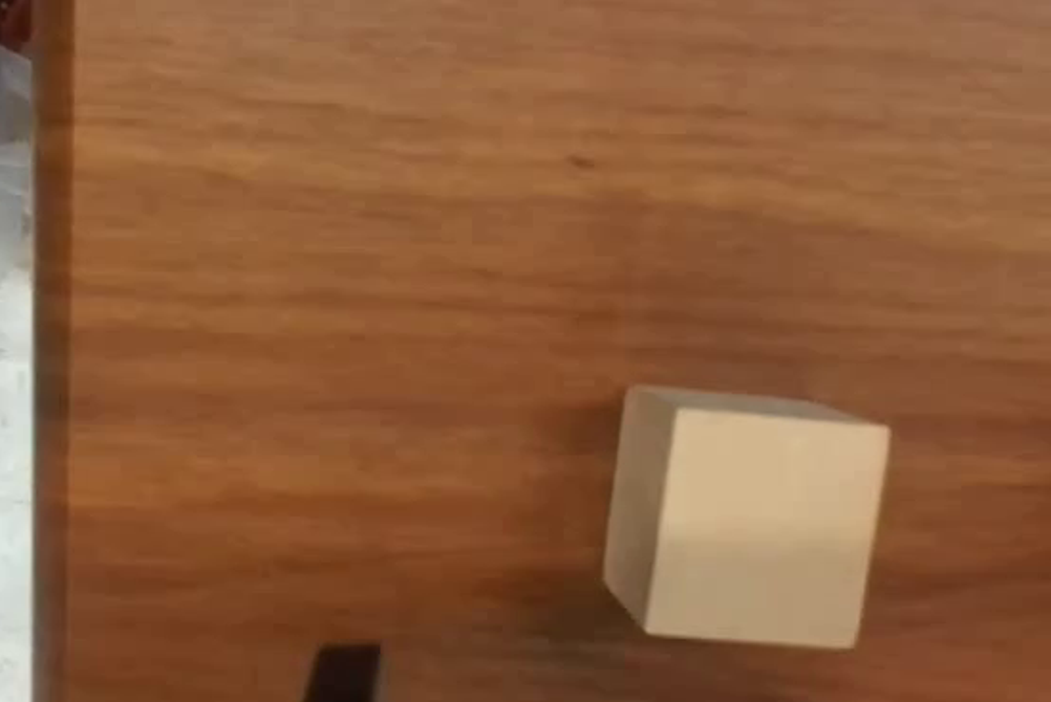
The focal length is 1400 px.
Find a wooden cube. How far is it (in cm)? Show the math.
Pixel: (750, 471)
Opposite edges: (729, 640), (759, 399)
Apparent span = sqrt((759 - 729)^2 + (640 - 399)^2) = 243 px
Real span ≈ 3.2 cm
Distance from the camera = focal length * real span / apparent span = 1400 * 3.2 / 243 = 18.4 cm
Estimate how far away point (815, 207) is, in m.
0.206
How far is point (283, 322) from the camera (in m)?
0.201
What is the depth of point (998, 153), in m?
0.207
